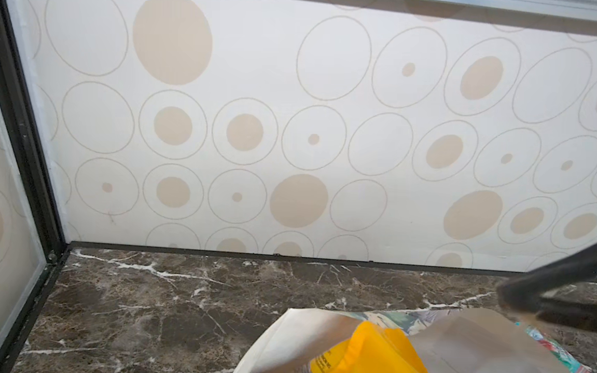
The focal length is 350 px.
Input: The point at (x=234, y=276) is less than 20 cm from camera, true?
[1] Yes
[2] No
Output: [2]
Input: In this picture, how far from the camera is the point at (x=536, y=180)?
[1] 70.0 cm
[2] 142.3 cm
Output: [1]
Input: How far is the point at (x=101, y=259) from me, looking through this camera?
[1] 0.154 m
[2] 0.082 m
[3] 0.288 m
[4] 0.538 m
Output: [4]
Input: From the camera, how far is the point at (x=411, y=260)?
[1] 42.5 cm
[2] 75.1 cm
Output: [2]
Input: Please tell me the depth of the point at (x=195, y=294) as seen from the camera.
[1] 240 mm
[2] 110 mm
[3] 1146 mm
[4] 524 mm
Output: [4]
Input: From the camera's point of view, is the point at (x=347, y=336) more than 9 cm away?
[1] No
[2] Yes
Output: [2]
